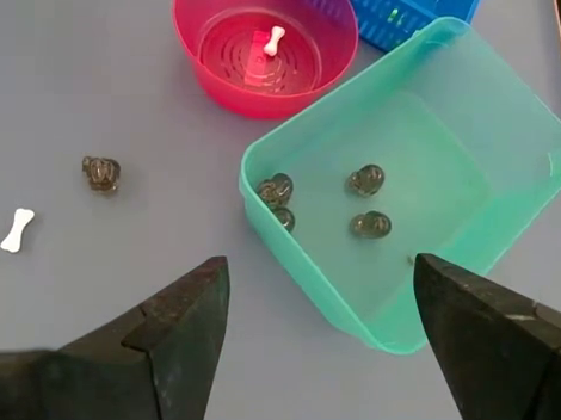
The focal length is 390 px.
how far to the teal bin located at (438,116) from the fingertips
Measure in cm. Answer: 23.7 cm.
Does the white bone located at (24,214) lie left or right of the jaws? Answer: Left.
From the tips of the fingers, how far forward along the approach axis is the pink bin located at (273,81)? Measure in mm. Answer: 197 mm.
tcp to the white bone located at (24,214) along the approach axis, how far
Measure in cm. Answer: 10.9 cm.
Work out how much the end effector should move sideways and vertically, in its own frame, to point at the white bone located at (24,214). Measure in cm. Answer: Left by 15.8 cm, down by 2.2 cm.
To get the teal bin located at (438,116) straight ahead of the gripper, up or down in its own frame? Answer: Up.
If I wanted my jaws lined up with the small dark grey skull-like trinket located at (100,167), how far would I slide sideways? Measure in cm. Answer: Left by 11.7 cm.
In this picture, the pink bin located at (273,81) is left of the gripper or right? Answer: Left.
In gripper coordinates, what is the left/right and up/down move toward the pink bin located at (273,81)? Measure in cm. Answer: Left by 1.7 cm, up by 4.6 cm.
